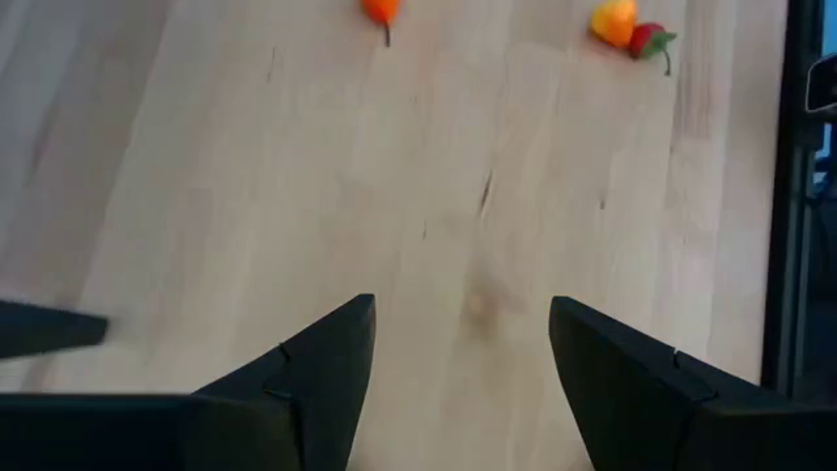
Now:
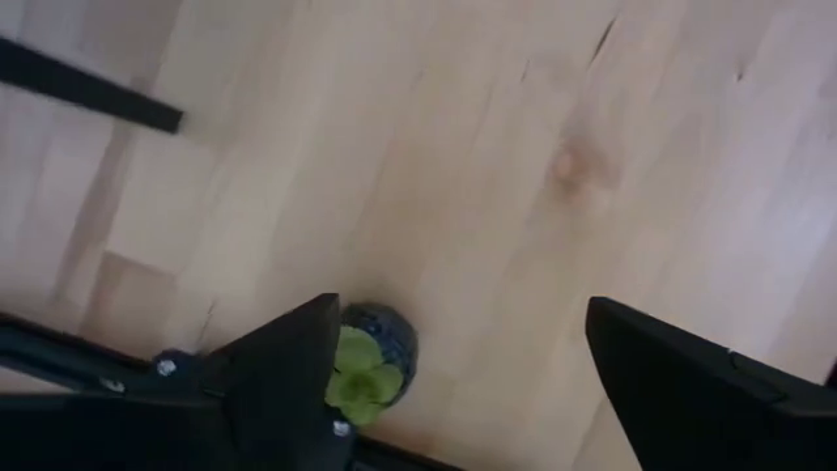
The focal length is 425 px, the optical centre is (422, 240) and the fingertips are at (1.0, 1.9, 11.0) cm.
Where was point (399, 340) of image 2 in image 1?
out of view
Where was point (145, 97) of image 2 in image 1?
[69, 314]
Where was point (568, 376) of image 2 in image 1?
out of view
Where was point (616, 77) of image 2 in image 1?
[503, 222]
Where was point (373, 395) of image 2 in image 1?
out of view
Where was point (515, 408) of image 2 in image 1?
out of view
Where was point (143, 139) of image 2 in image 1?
[64, 363]
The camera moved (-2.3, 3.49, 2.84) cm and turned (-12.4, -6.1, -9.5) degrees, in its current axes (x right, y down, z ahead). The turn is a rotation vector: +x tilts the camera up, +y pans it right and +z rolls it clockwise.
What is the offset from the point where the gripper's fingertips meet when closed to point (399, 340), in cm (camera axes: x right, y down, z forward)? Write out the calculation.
Same point in image 1: out of view, so can't triangulate
Depth by eye ≈ 22.5 cm
Right of the camera = (x - centre x) * depth / focal length = (399 - 422) * 22.5 / 425 = -1.2 cm
Down from the camera = (y - centre y) * depth / focal length = (340 - 240) * 22.5 / 425 = 5.3 cm
From the fingertips = (right, down, depth) - fingertips = (-1.2, 5.3, 22.5) - (1.0, 1.9, 11.0) = (-2.2, 3.4, 11.5) cm
If I closed now, would that point be between the fingertips? no
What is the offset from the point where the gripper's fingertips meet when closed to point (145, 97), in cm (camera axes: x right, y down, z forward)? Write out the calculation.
Same point in image 1: (69, 314)
Lens distortion: small
With the camera's turn undone = (69, 314) rotated by (12.4, 6.1, 9.5) degrees = (140, 168)
Parallax in y = 168 - 97 = 71 px
Pixels from centre = 168 - 240 = -72 px
Depth = (focal length * move down - pixels from centre * move ahead) / parallax = (425 * 3.49 - (-72) * 2.84) / 71 = (1483.25 - (-204.48)) / 71 = 1687.73 / 71 = 23.8 cm
Right of the camera ≈ -15.7 cm
Down from the camera ≈ -8.1 cm
From the fingertips = (right, down, depth) - fingertips = (-15.7, -8.1, 23.8) - (1.0, 1.9, 11.0) = (-16.7, -10.0, 12.8) cm
If I closed now, would that point be between the fingertips? no
